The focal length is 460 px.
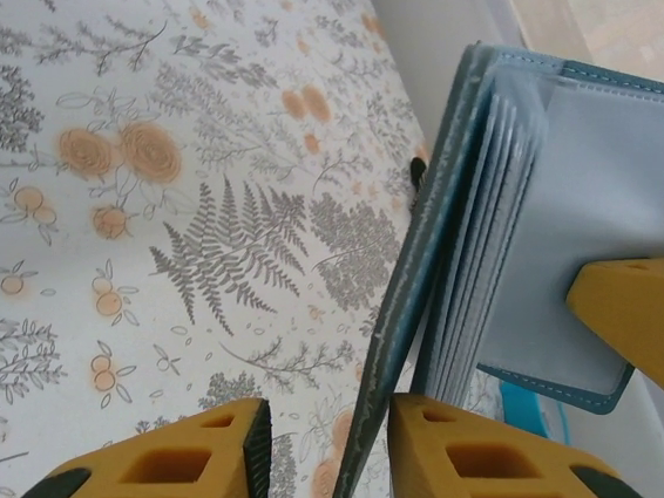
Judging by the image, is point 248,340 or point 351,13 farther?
point 351,13

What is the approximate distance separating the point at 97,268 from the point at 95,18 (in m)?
0.160

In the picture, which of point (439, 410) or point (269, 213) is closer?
point (439, 410)

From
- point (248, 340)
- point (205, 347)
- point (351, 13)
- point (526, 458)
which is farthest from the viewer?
point (351, 13)

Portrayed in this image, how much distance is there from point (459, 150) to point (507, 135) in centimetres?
1.1

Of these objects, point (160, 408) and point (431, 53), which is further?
point (431, 53)

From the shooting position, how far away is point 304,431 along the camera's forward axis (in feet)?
0.984

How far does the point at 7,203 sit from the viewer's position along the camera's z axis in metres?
0.202

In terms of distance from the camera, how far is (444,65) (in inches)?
28.80

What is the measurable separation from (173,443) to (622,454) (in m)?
0.795

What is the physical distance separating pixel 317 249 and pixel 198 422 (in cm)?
29.9

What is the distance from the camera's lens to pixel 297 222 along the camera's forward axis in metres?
0.366

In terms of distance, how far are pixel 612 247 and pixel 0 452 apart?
22.8 centimetres

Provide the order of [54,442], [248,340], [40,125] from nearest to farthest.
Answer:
1. [54,442]
2. [40,125]
3. [248,340]

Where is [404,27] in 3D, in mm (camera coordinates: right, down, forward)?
(117, -361, 749)

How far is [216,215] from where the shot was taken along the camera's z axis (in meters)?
0.300

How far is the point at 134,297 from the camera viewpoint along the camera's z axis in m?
0.236

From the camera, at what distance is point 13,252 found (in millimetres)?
198

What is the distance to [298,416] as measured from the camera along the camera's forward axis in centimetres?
30.0

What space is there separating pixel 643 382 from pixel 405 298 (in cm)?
72.9

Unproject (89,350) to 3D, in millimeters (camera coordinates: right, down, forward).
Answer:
(-112, 47, 210)

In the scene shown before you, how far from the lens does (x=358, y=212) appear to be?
1.463 feet

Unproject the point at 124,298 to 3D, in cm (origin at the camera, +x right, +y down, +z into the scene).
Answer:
(-10.6, 2.5, 23.2)
